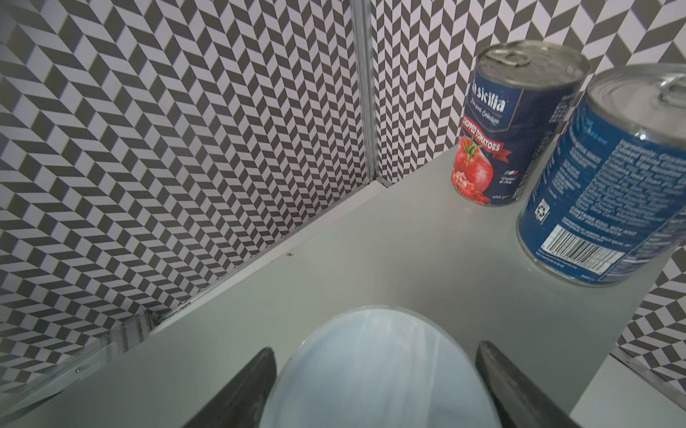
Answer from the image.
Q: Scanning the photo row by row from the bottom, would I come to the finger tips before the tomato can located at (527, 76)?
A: yes
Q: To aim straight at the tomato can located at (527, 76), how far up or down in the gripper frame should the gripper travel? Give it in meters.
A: up 0.101
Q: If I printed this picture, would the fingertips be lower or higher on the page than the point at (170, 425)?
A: higher
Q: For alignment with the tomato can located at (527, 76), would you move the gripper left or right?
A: right
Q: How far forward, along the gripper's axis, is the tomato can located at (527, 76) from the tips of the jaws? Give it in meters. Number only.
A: 0.123
